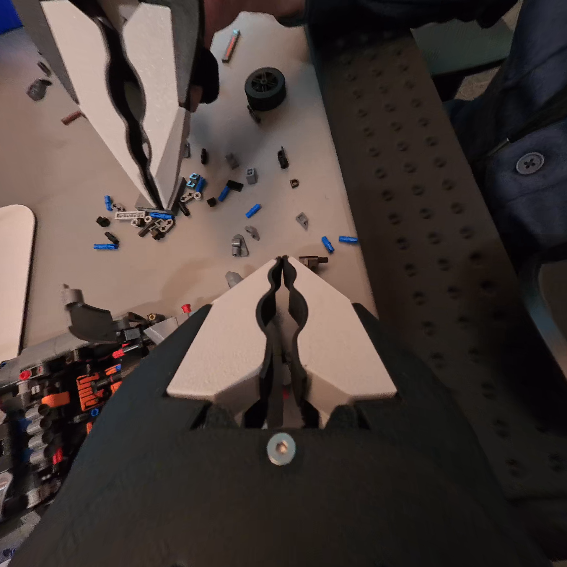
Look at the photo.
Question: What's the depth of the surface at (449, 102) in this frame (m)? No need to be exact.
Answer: 0.35 metres

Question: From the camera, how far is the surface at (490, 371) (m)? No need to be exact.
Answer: 0.15 metres

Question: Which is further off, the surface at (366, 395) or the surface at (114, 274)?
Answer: the surface at (114, 274)

